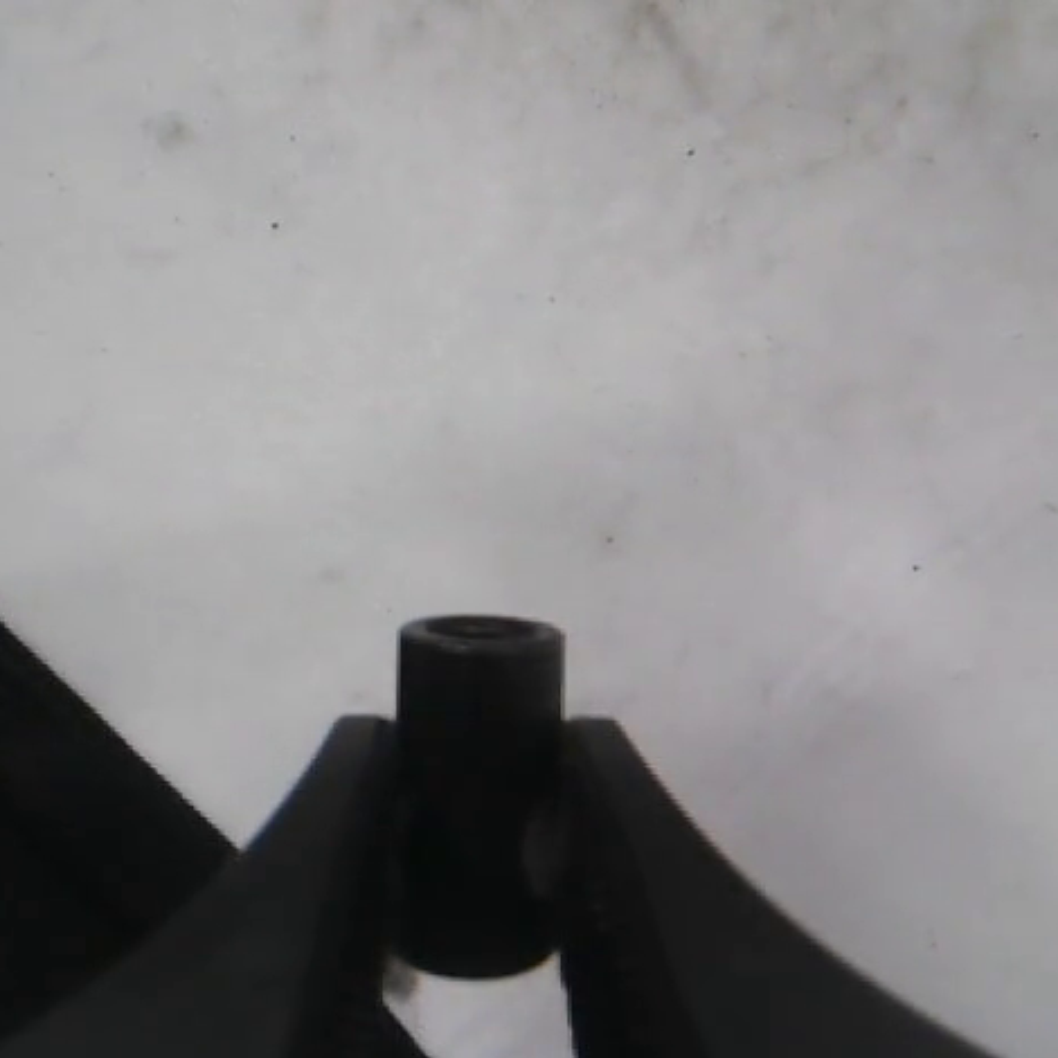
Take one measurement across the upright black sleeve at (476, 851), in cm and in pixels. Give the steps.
True size: about 3.6 cm
Edges: (474, 978), (482, 616)
Size in pixels = sqrt((482 - 474)^2 + (978 - 616)^2) = 362 px
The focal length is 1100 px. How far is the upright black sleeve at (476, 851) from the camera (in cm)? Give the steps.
Depth = focal length * true size / size in pixels = 1100 * 3.6 / 362 = 10.9 cm
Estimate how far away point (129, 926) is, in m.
0.295
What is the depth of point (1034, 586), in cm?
30.1
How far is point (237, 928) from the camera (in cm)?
7.6
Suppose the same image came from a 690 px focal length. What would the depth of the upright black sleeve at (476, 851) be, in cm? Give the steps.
Depth = focal length * true size / size in pixels = 690 * 3.6 / 362 = 6.9 cm
